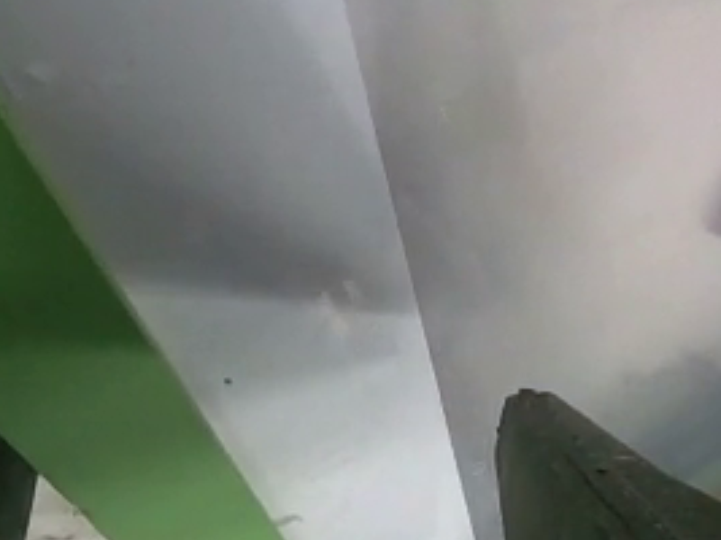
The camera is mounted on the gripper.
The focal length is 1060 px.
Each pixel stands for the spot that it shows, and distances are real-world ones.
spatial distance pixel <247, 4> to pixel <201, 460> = 0.079 m
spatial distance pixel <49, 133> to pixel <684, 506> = 0.076 m
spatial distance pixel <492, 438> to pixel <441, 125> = 0.096 m
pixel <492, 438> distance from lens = 0.222 m
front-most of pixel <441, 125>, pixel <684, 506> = pixel <684, 506>
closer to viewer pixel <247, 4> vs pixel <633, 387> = pixel <247, 4>
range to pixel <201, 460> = 0.167 m
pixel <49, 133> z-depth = 0.116 m
